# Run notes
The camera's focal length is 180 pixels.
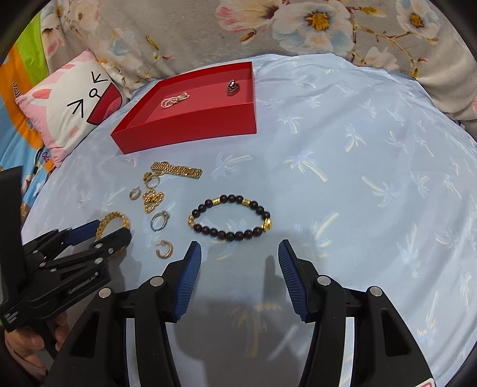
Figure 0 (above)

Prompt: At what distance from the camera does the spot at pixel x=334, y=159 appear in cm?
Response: 19.6cm

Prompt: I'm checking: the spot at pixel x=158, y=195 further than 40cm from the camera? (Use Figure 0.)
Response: No

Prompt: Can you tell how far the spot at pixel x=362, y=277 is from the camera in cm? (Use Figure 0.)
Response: 11.8cm

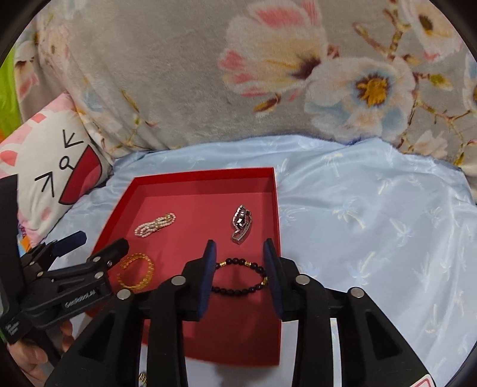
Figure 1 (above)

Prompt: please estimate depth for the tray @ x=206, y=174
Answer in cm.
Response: 27.6cm

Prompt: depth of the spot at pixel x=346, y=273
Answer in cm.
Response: 18.0cm

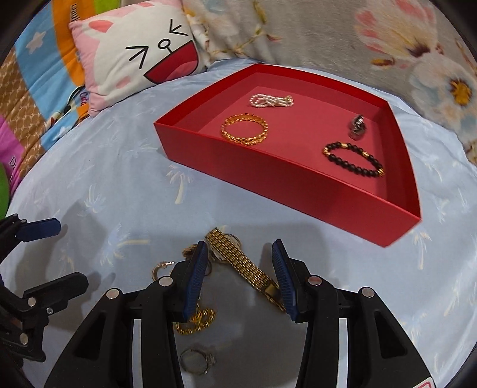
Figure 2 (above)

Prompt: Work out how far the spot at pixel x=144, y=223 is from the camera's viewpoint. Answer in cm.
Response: 14.5cm

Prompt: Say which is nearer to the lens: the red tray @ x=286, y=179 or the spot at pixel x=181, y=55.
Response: The red tray @ x=286, y=179

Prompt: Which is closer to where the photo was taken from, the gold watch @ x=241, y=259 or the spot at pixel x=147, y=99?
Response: The gold watch @ x=241, y=259

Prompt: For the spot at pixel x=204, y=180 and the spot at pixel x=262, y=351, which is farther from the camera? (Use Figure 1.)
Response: The spot at pixel x=204, y=180

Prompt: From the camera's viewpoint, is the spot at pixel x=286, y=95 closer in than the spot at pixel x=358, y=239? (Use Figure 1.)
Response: No

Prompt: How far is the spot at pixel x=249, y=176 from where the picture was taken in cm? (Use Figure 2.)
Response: 14.6cm

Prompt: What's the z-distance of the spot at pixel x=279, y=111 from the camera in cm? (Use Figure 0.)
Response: 27.3cm

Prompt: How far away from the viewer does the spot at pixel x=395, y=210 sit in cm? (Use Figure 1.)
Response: 20.6cm

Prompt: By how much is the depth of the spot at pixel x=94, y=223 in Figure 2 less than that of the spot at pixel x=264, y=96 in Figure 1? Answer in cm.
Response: 13.8cm

